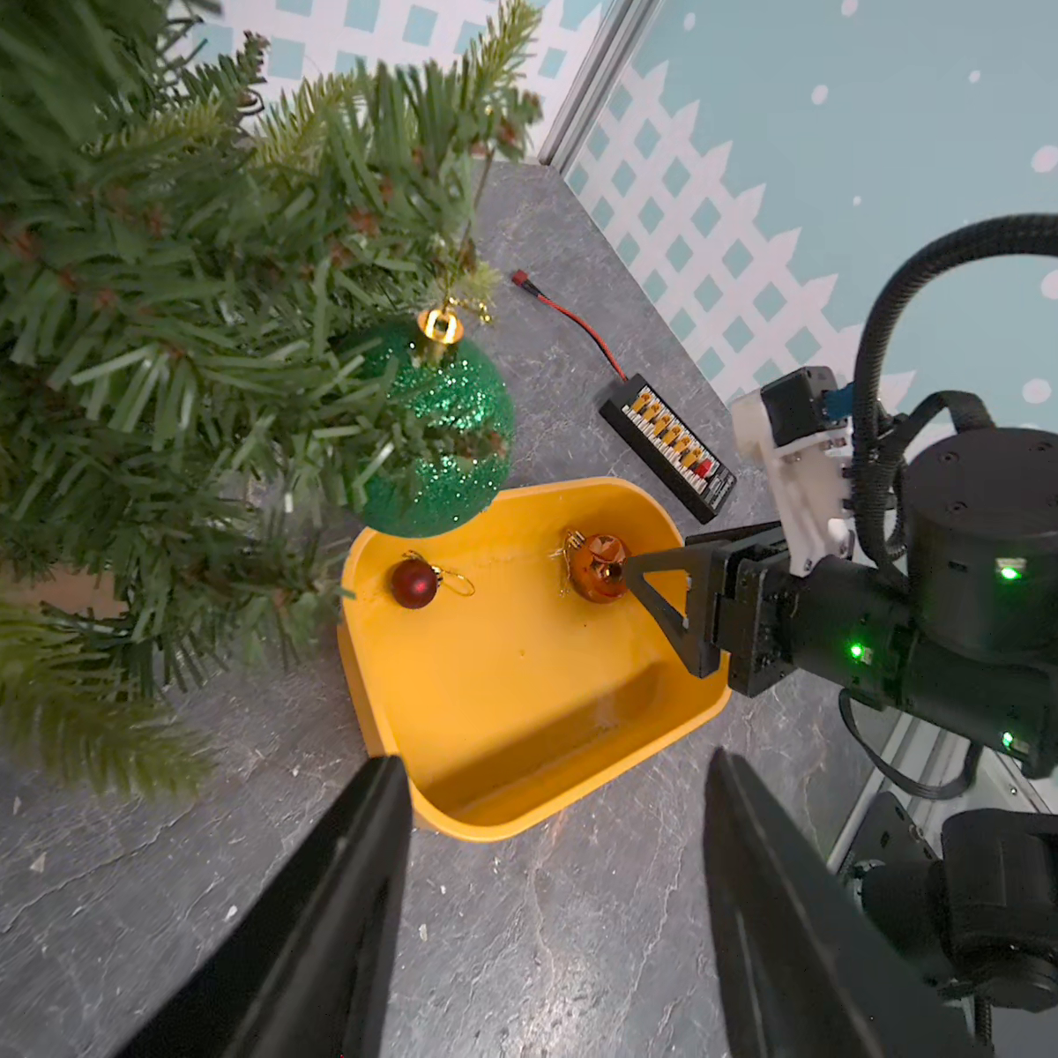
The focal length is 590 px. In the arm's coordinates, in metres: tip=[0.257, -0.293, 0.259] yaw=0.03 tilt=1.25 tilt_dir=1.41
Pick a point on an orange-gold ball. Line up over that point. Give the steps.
Orange-gold ball: at (596, 569)
Spot straight below the gripper: (269, 990)
Gap right in the image ≈ 0.147 m
Gap up in the image ≈ 0.228 m
Image right, in the arm's axes = (cos(yaw), sin(yaw)) = (cos(0.03), sin(0.03)) = (1.000, 0.030)
Image up, in the arm's axes = (-sin(yaw), cos(yaw)) = (-0.030, 1.000)
Move = gap right * image right + gap up * image up = 0.147 * (1.000, 0.030) + 0.228 * (-0.030, 1.000) = (0.140, 0.232) m
New position = tip + move = (0.257, -0.293) + (0.140, 0.232) = (0.397, -0.061) m
Length of the move = sqrt(0.140^2 + 0.232^2) = 0.271 m
Lined up before moving (within 0.02 m)? 0.271 >= 0.02, so no
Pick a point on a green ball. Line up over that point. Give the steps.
Green ball: at (436, 430)
Spot straight below the gripper: (269, 990)
Gap right in the image ≈ -0.032 m, ignoring height (the point only appears right of the landing spot because of the viewpoint)
Gap up in the image ≈ 0.068 m
Image right, in the arm's axes = (cos(yaw), sin(yaw)) = (cos(0.03), sin(0.03)) = (1.000, 0.030)
Image up, in the arm's axes = (-sin(yaw), cos(yaw)) = (-0.030, 1.000)
Move = gap right * image right + gap up * image up = -0.032 * (1.000, 0.030) + 0.068 * (-0.030, 1.000) = (-0.034, 0.067) m
New position = tip + move = (0.257, -0.293) + (-0.034, 0.067) = (0.223, -0.226) m
Length of the move = sqrt((-0.034)^2 + 0.067^2) = 0.075 m
Lined up before moving (within 0.02 m)? 0.075 >= 0.02, so no
